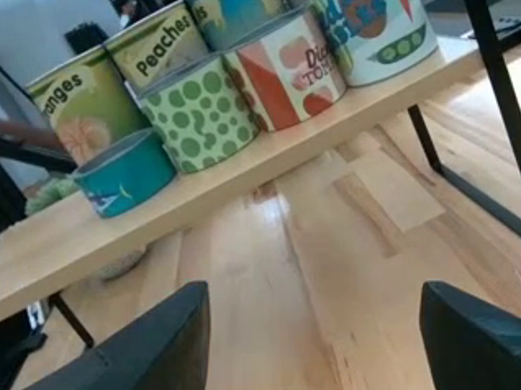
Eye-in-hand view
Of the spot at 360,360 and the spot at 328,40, the spot at 328,40 is higher.
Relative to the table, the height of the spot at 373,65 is 157 millimeters.
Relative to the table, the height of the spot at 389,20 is 177 millimeters.
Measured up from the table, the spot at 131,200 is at 150 millimeters.
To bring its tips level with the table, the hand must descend 170 millimeters.
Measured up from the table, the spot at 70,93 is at 224 millimeters.
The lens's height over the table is 230 millimeters.
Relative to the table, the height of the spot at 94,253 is 143 millimeters.
